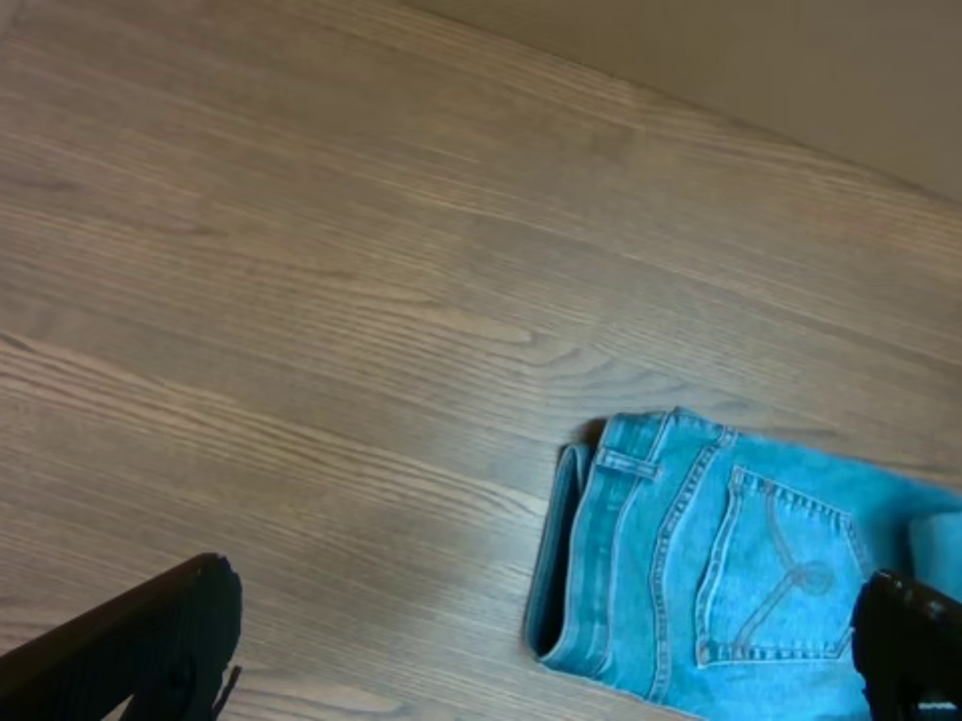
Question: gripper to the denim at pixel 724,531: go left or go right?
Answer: right

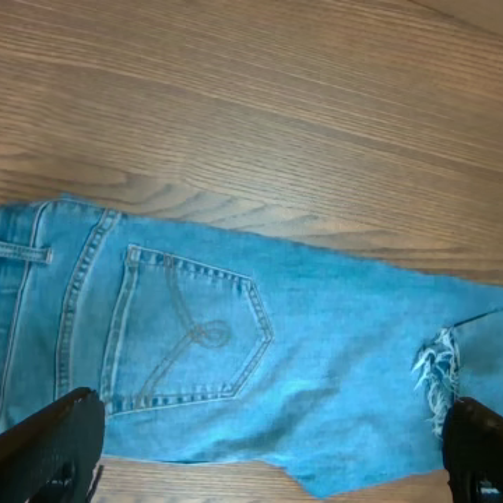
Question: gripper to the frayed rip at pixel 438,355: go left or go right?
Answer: right

